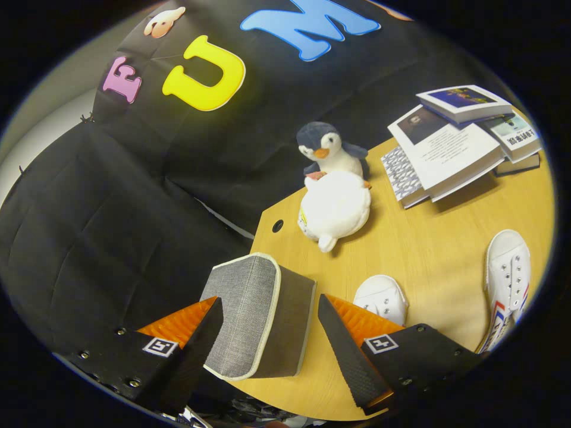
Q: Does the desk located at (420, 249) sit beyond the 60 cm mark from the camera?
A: no
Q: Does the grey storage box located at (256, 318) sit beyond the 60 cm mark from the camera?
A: no
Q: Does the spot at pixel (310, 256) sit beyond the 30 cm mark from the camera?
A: yes
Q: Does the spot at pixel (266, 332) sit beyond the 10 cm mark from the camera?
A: yes
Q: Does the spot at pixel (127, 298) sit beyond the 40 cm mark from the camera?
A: yes
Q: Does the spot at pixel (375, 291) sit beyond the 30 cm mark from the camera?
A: no
